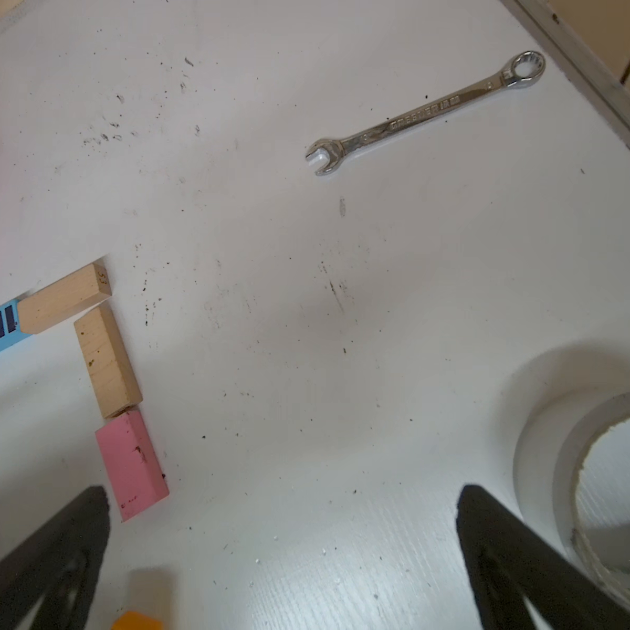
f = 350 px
> Right or left: which way to slide the gripper toward the wrench?
Right
> What's the along-axis gap between the gripper tips and the wrench in centimetres?
24.4 cm
